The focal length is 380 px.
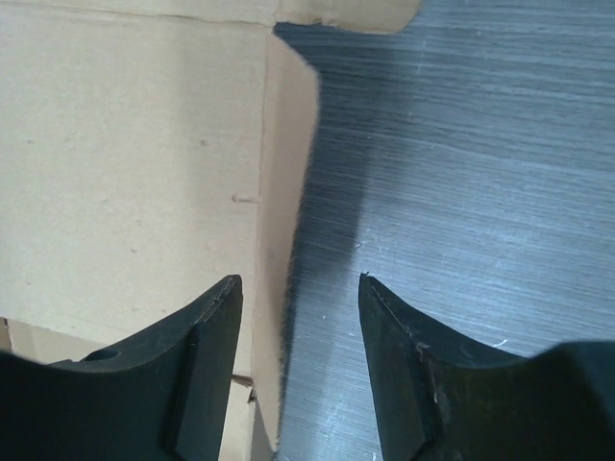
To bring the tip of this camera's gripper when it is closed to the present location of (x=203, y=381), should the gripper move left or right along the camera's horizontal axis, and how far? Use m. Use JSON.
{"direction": "left", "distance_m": 0.022}

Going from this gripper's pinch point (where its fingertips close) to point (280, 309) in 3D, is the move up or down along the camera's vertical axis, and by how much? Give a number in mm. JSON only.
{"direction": "down", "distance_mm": 33}

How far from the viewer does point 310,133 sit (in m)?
0.21

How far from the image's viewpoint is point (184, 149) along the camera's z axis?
224 millimetres

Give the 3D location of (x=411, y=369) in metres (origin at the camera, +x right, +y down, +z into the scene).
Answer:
(0.022, 0.027, 0.074)

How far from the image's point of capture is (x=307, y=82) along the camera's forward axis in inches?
7.89

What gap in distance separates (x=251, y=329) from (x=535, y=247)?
18.3 centimetres

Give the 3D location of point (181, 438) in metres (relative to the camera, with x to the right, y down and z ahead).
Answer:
(-0.025, 0.042, 0.077)

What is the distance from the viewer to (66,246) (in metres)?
0.27

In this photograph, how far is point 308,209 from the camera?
9.19 inches

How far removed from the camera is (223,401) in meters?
0.12

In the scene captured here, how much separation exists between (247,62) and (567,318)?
225 millimetres

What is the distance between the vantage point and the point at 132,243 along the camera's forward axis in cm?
25.7

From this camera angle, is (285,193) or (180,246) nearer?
(285,193)

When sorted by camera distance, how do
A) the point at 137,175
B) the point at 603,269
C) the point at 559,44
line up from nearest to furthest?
the point at 559,44, the point at 603,269, the point at 137,175

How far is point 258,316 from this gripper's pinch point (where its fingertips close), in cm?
11.9

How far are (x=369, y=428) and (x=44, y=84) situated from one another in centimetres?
32.4

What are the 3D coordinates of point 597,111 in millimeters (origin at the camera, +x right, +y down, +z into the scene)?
(137, -57, 173)

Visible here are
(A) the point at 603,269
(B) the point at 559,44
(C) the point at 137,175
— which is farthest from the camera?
(C) the point at 137,175

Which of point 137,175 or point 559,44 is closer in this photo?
point 559,44

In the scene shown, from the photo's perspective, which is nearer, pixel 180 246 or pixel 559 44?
pixel 559 44

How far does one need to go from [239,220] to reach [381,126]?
9.9 centimetres

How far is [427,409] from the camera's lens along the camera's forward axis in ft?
0.22

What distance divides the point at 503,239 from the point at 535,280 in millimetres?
30

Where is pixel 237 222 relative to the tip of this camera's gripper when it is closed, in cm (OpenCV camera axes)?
(-3.7, -2.6, 8.2)

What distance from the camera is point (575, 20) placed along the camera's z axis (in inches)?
6.49

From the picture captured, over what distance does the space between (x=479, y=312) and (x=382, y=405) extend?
141 millimetres
